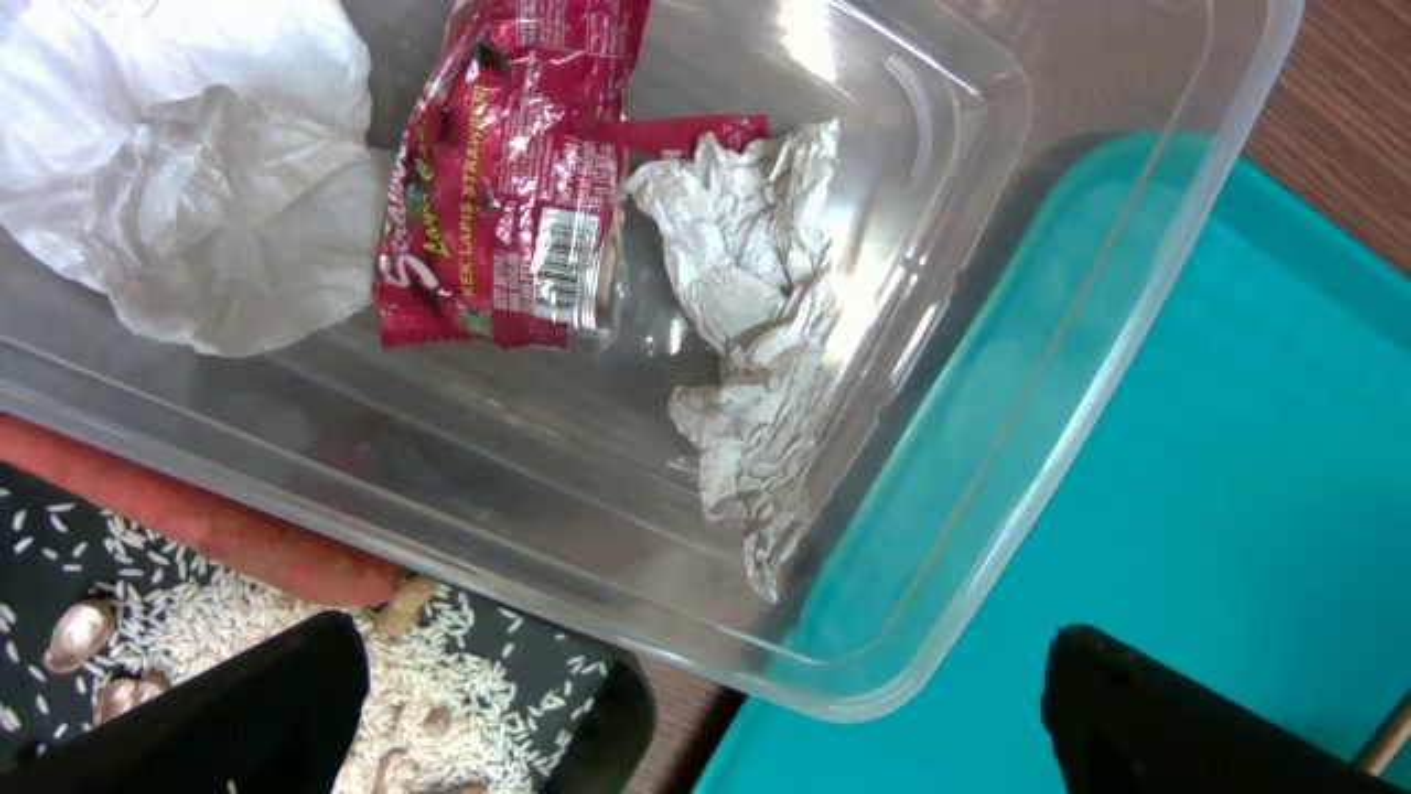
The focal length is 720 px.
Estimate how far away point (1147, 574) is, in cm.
28.2
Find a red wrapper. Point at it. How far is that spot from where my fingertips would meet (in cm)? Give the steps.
Where the fingertips would meet: pixel (700, 652), depth ≈ 9.5 cm
Red wrapper: pixel (519, 179), depth ≈ 20.0 cm
Forward = object depth − fingertip depth = 20.0 − 9.5 = 10.5 cm
Right of the fingertips ≈ -5.2 cm
Down from the fingertips ≈ -9.5 cm
Straight-line distance = √(forward² + right² + down²) = √(10.5² + (-5.2)² + (-9.5)²) = 15.1 cm
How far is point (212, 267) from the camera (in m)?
0.157
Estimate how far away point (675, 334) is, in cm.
22.8
